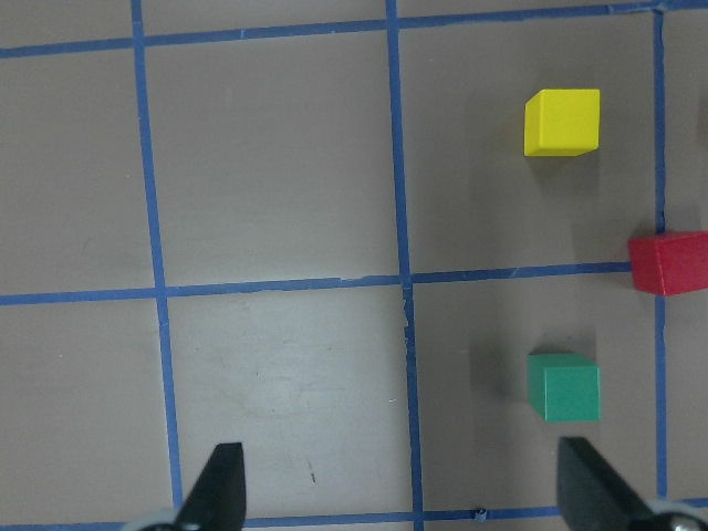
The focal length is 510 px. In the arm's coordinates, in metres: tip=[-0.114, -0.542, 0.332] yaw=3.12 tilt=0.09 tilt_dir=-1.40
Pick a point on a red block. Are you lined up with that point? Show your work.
Red block: at (669, 262)
Where the gripper would land: (378, 317)
Offset right in the image ~ 0.248 m
Offset up in the image ~ 0.048 m
Image right, in the arm's axes = (cos(yaw), sin(yaw)) = (cos(3.12), sin(3.12)) = (-1.000, 0.022)
Image up, in the arm's axes = (-sin(yaw), cos(yaw)) = (-0.022, -1.000)
Move = offset right * image right + offset up * image up = 0.248 * (-1.000, 0.022) + 0.048 * (-0.022, -1.000) = (-0.249, -0.043) m
New position = tip + move = (-0.114, -0.542) + (-0.249, -0.043) = (-0.363, -0.585) m
Distance to move = sqrt((-0.249)**2 + (-0.043)**2) = 0.253 m
Lined up (within 0.02 m)? 0.253 >= 0.02, so no
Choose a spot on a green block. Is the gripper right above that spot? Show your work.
Green block: at (564, 381)
Where the gripper would land: (378, 317)
Offset right in the image ~ 0.159 m
Offset up in the image ~ -0.053 m
Image right, in the arm's axes = (cos(yaw), sin(yaw)) = (cos(3.12), sin(3.12)) = (-1.000, 0.022)
Image up, in the arm's axes = (-sin(yaw), cos(yaw)) = (-0.022, -1.000)
Move = offset right * image right + offset up * image up = 0.159 * (-1.000, 0.022) + (-0.053) * (-0.022, -1.000) = (-0.158, 0.056) m
New position = tip + move = (-0.114, -0.542) + (-0.158, 0.056) = (-0.272, -0.486) m
Distance to move = sqrt((-0.158)**2 + 0.056**2) = 0.168 m
Lined up (within 0.02 m)? 0.168 >= 0.02, so no
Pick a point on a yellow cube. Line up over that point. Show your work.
Yellow cube: at (561, 127)
Where the gripper would land: (378, 317)
Offset right in the image ~ 0.156 m
Offset up in the image ~ 0.164 m
Image right, in the arm's axes = (cos(yaw), sin(yaw)) = (cos(3.12), sin(3.12)) = (-1.000, 0.022)
Image up, in the arm's axes = (-sin(yaw), cos(yaw)) = (-0.022, -1.000)
Move = offset right * image right + offset up * image up = 0.156 * (-1.000, 0.022) + 0.164 * (-0.022, -1.000) = (-0.160, -0.161) m
New position = tip + move = (-0.114, -0.542) + (-0.160, -0.161) = (-0.274, -0.703) m
Distance to move = sqrt((-0.160)**2 + (-0.161)**2) = 0.227 m
Lined up already (within 0.02 m)? 0.227 >= 0.02, so no
